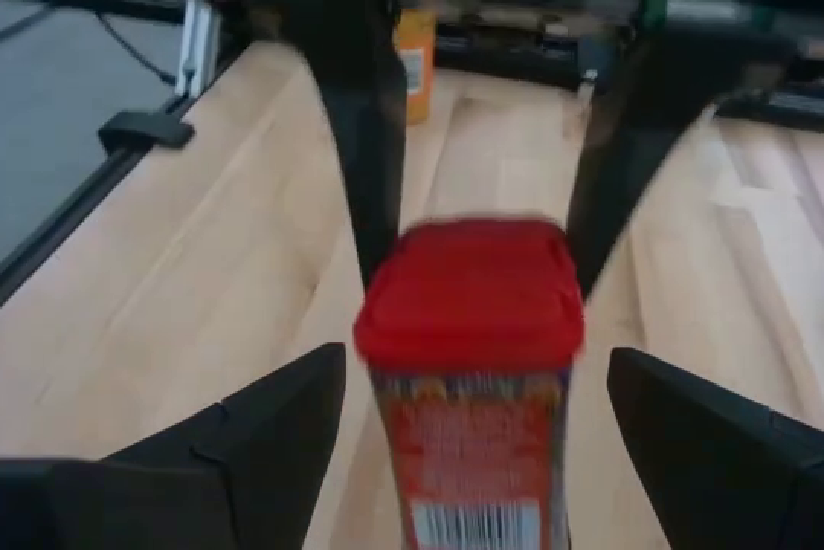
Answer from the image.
Tell me the width of the red lid in the real world. Report lengths in cm. No need to be exact. Leave out the unit.
Answer: 4
Distance of the red lid from the lens (cm)? No need to be exact. Leave out the unit.
Answer: 10
